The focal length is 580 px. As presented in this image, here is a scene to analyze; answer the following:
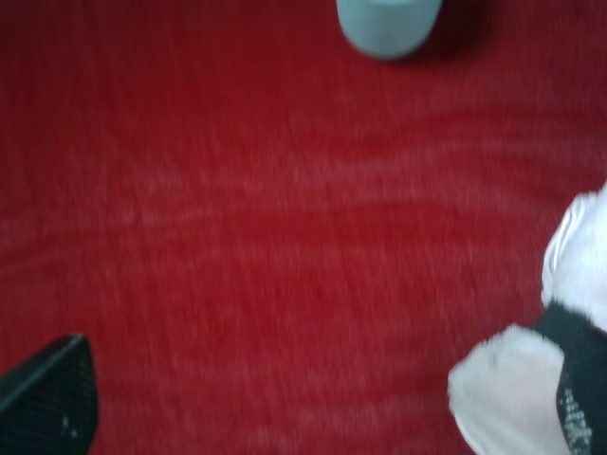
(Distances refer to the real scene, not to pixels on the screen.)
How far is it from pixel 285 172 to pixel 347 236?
0.065 metres

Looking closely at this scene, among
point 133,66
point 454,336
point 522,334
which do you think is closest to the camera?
point 522,334

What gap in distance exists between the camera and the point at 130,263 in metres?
0.427

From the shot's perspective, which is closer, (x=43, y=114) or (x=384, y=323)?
(x=384, y=323)

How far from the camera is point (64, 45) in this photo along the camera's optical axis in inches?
17.41

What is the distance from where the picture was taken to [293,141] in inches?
16.57

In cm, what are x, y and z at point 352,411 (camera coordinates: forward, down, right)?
(40.7, 13.2, 3.5)

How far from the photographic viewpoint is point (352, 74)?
1.375ft

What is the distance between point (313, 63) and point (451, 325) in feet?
0.694

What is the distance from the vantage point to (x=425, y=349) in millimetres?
405

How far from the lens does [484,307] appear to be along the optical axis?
0.402 metres

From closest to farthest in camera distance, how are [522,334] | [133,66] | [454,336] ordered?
[522,334]
[454,336]
[133,66]

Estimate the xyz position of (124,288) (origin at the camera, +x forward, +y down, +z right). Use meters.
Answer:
(0.427, 0.047, -0.131)

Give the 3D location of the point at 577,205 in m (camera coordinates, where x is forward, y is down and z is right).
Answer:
(0.380, -0.013, 0.179)

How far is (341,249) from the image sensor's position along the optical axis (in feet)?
1.356

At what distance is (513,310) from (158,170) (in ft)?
0.894

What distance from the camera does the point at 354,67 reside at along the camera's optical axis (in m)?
0.419

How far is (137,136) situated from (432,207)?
0.733 feet

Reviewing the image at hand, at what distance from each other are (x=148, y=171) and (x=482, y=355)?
0.265 metres

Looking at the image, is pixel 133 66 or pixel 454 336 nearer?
pixel 454 336

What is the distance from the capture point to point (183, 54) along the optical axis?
0.432 meters

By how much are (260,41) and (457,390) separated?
0.277m

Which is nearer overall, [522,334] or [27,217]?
[522,334]
